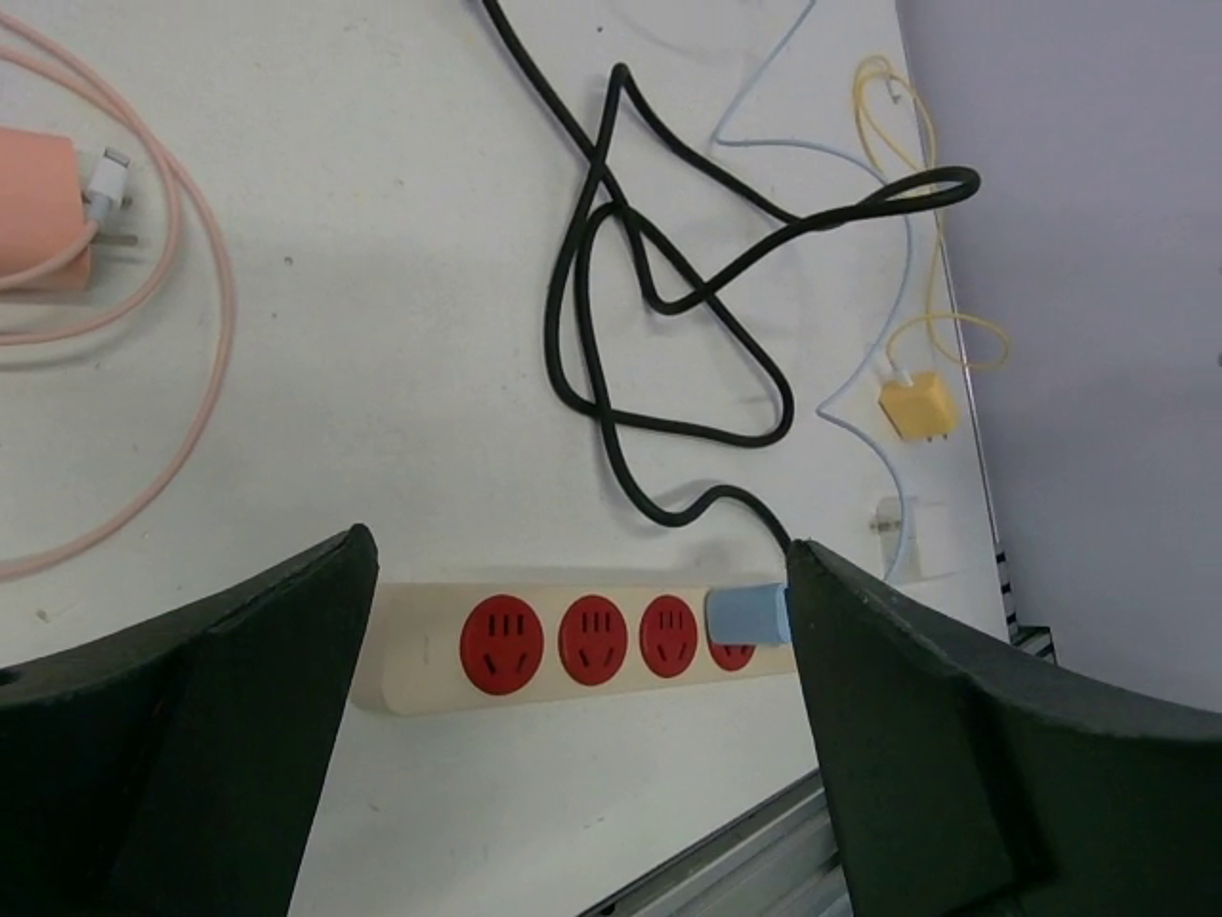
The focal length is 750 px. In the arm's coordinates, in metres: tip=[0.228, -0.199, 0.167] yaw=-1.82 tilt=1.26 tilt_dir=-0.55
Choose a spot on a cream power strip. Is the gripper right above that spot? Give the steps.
Cream power strip: at (447, 644)
Where the gripper would land: (287, 592)
Offset right in the image: about 0.049 m
Offset up in the image: about -0.017 m
Image right, in the arm's axes = (cos(yaw), sin(yaw)) = (cos(-1.82), sin(-1.82)) = (-0.247, -0.969)
Image up, in the arm's axes = (-sin(yaw), cos(yaw)) = (0.969, -0.247)
Move = offset right * image right + offset up * image up = 0.049 * (-0.247, -0.969) + (-0.017) * (0.969, -0.247) = (-0.029, -0.043) m
Target = tip + move = (0.228, -0.199) + (-0.029, -0.043) = (0.199, -0.242) m
Distance to move = sqrt((-0.029)^2 + (-0.043)^2) = 0.052 m
Lined up (within 0.02 m)? 0.052 >= 0.02, so no
